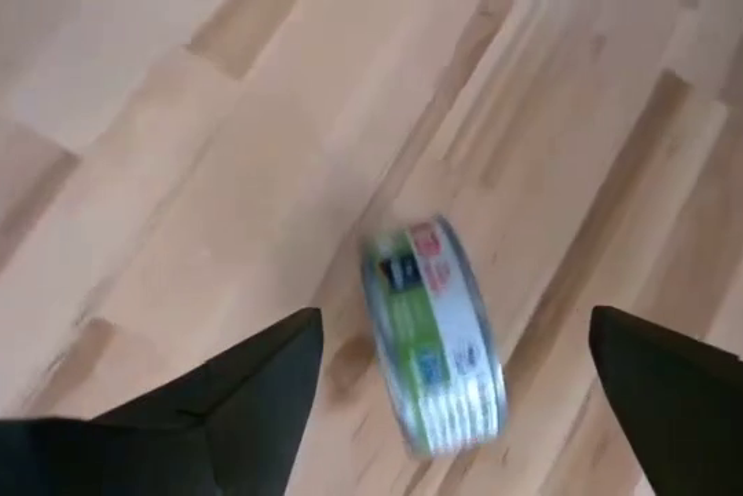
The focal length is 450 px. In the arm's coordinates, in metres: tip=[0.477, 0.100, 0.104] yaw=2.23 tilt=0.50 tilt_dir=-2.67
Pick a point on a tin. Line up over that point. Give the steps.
Tin: pixel (432, 338)
Going straight down, the gripper lands at: (441, 319)
Gap right in the picture ≈ -0.003 m
Gap up in the picture ≈ -0.005 m
Picture right, in the arm's axes = (cos(yaw), sin(yaw)) = (cos(2.23), sin(2.23)) = (-0.612, 0.790)
Picture up, in the arm's axes = (-sin(yaw), cos(yaw)) = (-0.790, -0.612)
Move = gap right × picture right + gap up × picture up = -0.003 × (-0.612, 0.790) + (-0.005) × (-0.790, -0.612) = (0.006, 0.001) m
Goal = tip + move = (0.477, 0.100) + (0.006, 0.001) = (0.483, 0.101) m
Distance to move = √(0.006² + 0.001²) = 0.006 m
Lined up to begin with (within 0.02 m)? 0.006 < 0.02, so yes
